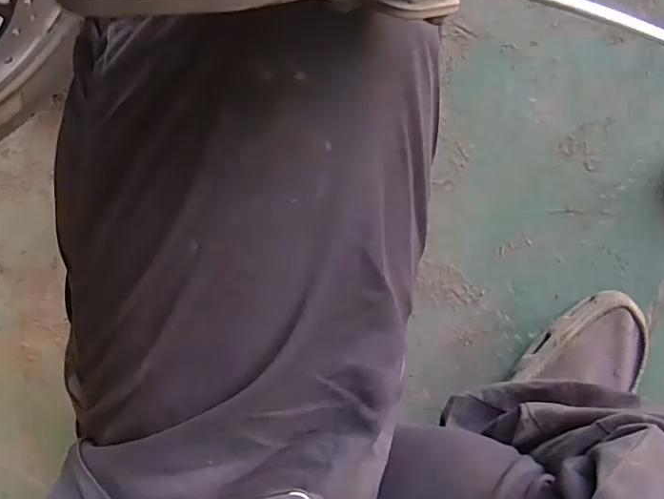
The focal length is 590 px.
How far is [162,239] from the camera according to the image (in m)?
0.23

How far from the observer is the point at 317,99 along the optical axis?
0.21m

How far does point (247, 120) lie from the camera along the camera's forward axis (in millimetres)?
208

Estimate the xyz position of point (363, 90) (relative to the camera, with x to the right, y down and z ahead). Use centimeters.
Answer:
(1.3, -5.8, 21.4)

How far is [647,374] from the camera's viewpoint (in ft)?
1.63

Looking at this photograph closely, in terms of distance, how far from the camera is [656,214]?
46.8cm

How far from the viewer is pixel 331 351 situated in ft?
0.85

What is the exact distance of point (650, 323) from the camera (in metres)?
0.49

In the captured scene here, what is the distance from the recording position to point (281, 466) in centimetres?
29.6

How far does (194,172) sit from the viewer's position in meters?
0.22
